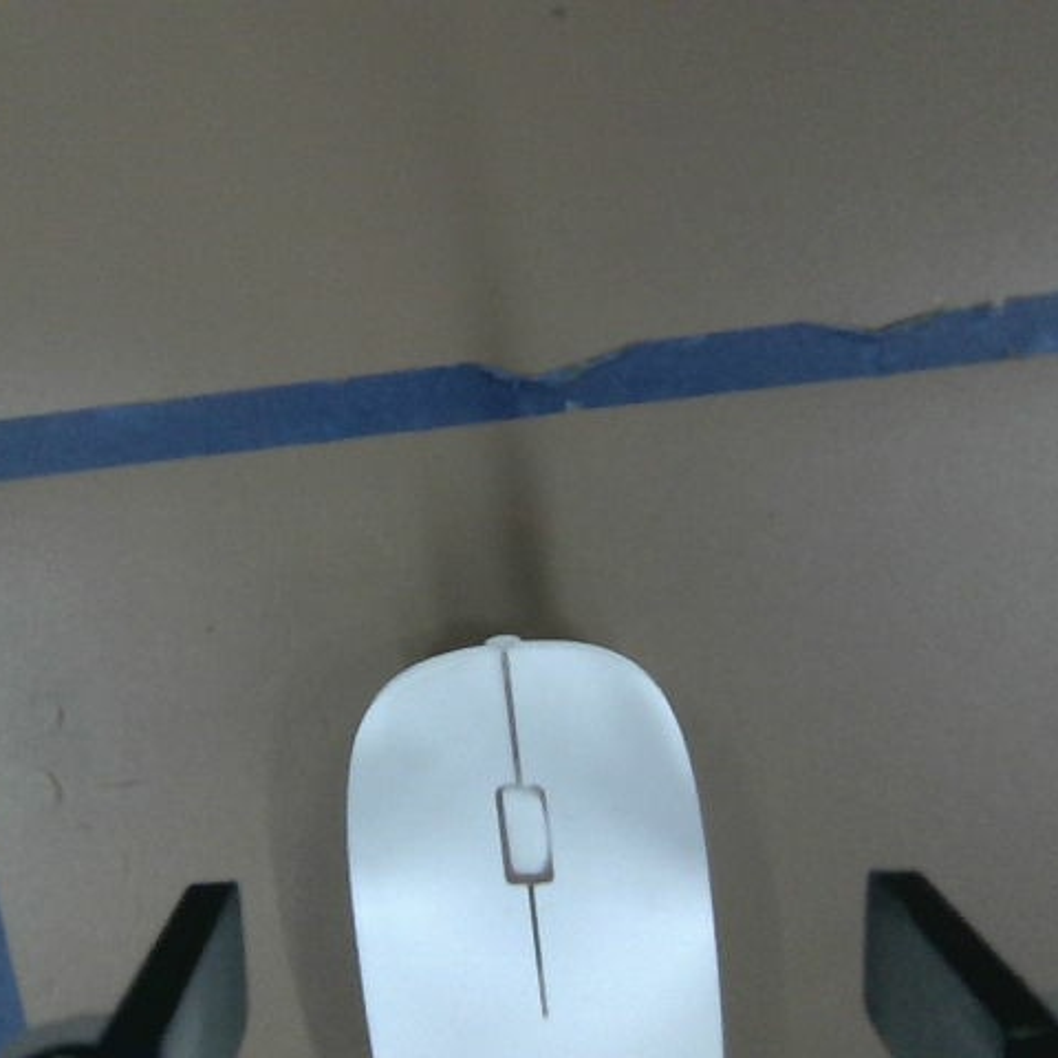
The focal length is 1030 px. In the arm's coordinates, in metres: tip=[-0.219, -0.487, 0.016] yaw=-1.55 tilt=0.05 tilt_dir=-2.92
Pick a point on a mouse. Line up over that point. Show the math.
Mouse: pixel (534, 860)
Spot straight below the gripper: (546, 896)
Gap right in the picture ≈ -0.002 m
Gap up in the picture ≈ 0.006 m
Picture right, in the arm's axes = (cos(yaw), sin(yaw)) = (cos(-1.55), sin(-1.55)) = (0.021, -1.000)
Picture up, in the arm's axes = (-sin(yaw), cos(yaw)) = (1.000, 0.021)
Move = gap right × picture right + gap up × picture up = -0.002 × (0.021, -1.000) + 0.006 × (1.000, 0.021) = (0.006, 0.002) m
Goal = tip + move = (-0.219, -0.487) + (0.006, 0.002) = (-0.213, -0.485) m
Distance to move = √(0.006² + 0.002²) = 0.006 m
Lined up to begin with (within 0.02 m)? 0.006 < 0.02, so yes
